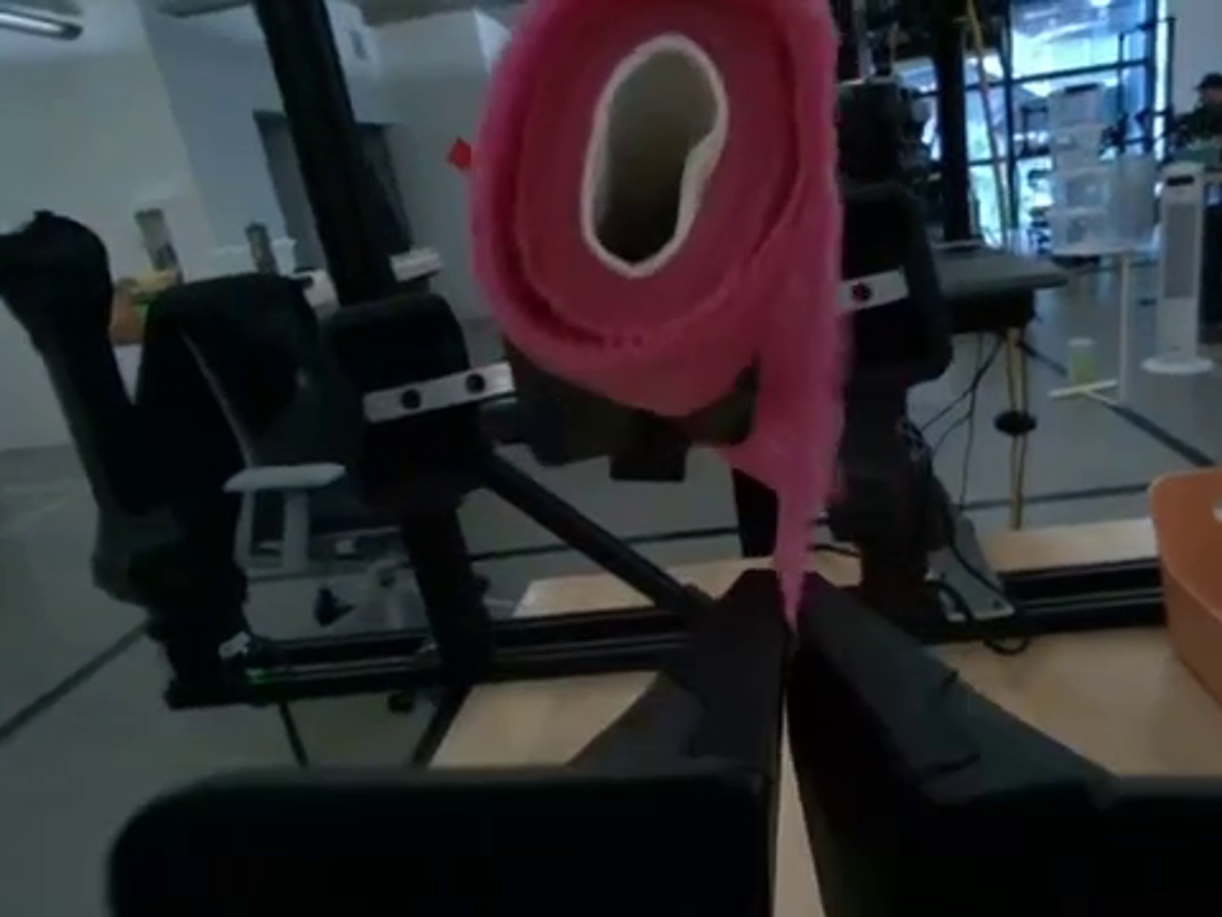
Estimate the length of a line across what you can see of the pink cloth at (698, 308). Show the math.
Physical size ≈ 3.9 cm
Edges: (492, 308), (836, 308)
Apparent size = 836 - 492 = 344 px
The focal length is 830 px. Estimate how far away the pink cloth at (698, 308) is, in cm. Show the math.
Distance from the camera = focal length × physical size / apparent size = 830 × 3.9 / 344 = 9.4 cm
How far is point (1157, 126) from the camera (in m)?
4.440
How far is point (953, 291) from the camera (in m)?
0.989
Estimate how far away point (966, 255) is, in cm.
117.5
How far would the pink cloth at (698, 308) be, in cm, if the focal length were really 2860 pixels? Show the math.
Distance from the camera = focal length × physical size / apparent size = 2860 × 3.9 / 344 = 32.4 cm
